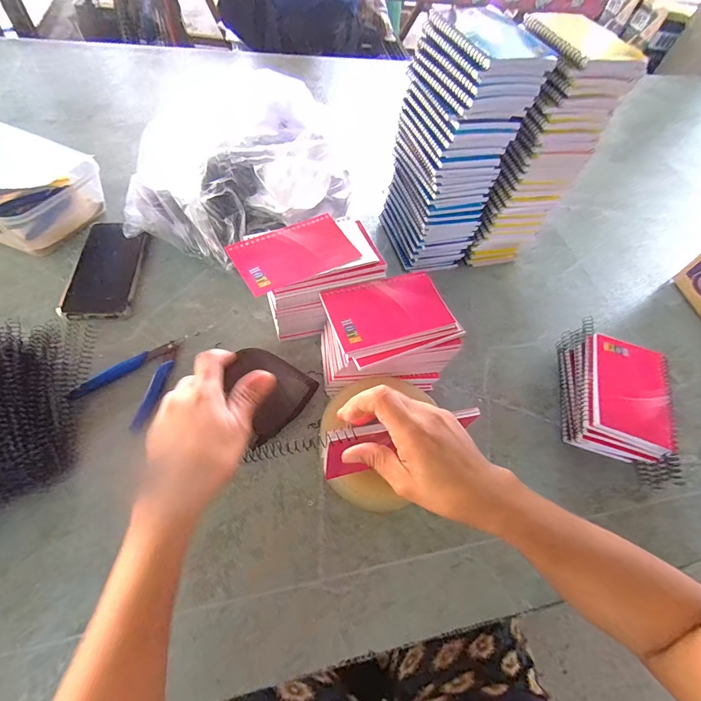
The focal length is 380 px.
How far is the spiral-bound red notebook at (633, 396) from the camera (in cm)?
42.8
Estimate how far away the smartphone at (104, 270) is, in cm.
50.8
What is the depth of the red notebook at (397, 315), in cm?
41.1
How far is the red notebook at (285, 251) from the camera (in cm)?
41.7
